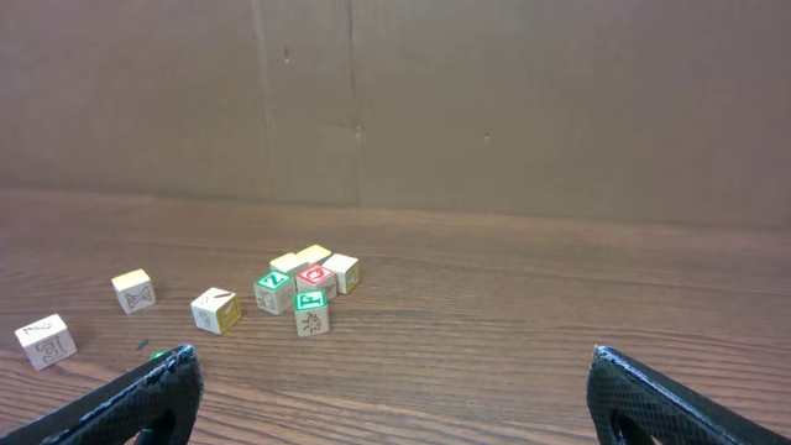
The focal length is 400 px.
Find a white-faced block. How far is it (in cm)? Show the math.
Location: (45, 338)
Endpoints: (36, 321), (56, 361)
Apparent span = √((56 - 36)² + (361 - 321)²) = 45 px
True span ≈ 4.0 cm
Depth = focal length × true span / apparent span = 400 × 4.0 / 45 = 35.6 cm
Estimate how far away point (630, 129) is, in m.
0.528
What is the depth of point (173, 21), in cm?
58.3
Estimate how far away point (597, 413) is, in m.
0.090
